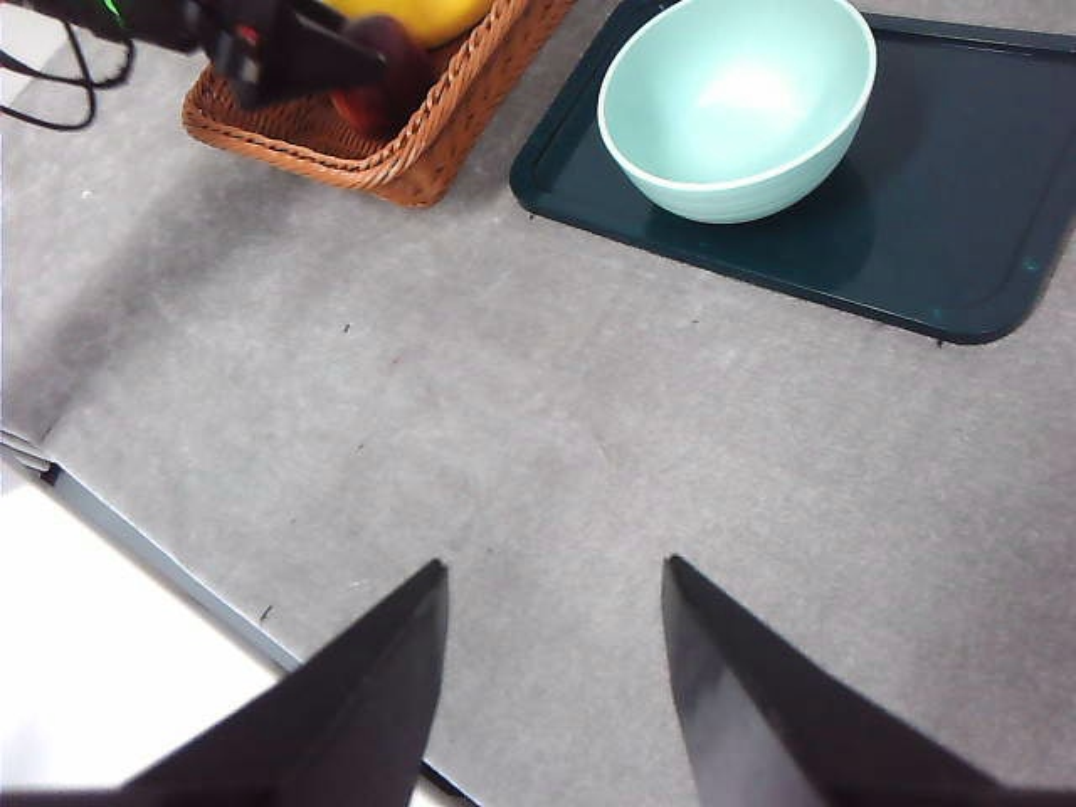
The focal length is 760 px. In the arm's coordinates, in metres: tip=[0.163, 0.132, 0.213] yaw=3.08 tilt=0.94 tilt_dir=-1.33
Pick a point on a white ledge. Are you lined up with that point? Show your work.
White ledge: at (101, 658)
Going straight down, the gripper lands at: (746, 723)
Error right in the image ≈ -0.321 m
Error up in the image ≈ 0.039 m
Image right, in the arm's axes = (cos(yaw), sin(yaw)) = (cos(3.08), sin(3.08)) = (-0.998, 0.062)
Image up, in the arm's axes = (-sin(yaw), cos(yaw)) = (-0.062, -0.998)
Move = error right × image right + error up × image up = -0.321 × (-0.998, 0.062) + 0.039 × (-0.062, -0.998) = (0.318, -0.059) m
New position = tip + move = (0.163, 0.132) + (0.318, -0.059) = (0.481, 0.073) m
Distance to move = √(0.318² + (-0.059)²) = 0.323 m
Lined up (within 0.02 m)? 0.323 ≥ 0.02, so no
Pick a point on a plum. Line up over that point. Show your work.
Plum: at (379, 101)
Going straight down, the gripper lands at: (746, 723)
Error right in the image ≈ -0.155 m
Error up in the image ≈ 0.320 m
Image right, in the arm's axes = (cos(yaw), sin(yaw)) = (cos(3.08), sin(3.08)) = (-0.998, 0.062)
Image up, in the arm's axes = (-sin(yaw), cos(yaw)) = (-0.062, -0.998)
Move = error right × image right + error up × image up = -0.155 × (-0.998, 0.062) + 0.320 × (-0.062, -0.998) = (0.135, -0.329) m
New position = tip + move = (0.163, 0.132) + (0.135, -0.329) = (0.298, -0.197) m
Distance to move = √(0.135² + (-0.329)²) = 0.356 m
Lined up already (within 0.02 m)? 0.356 ≥ 0.02, so no
